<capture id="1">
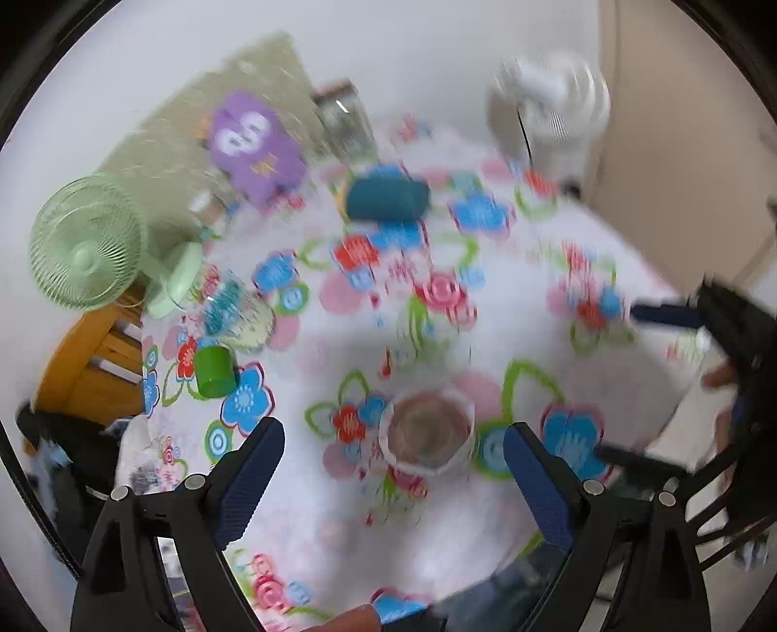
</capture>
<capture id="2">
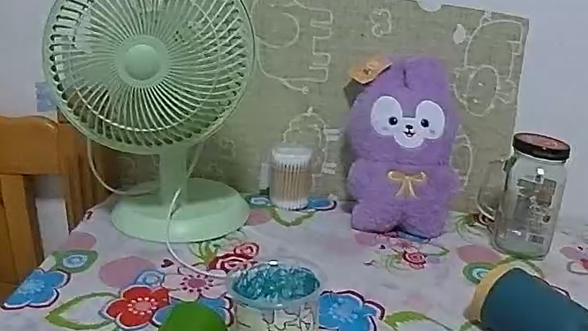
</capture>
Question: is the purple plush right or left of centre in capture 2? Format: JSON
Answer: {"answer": "right"}

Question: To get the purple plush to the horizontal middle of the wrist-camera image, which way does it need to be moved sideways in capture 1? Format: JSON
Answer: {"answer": "right"}

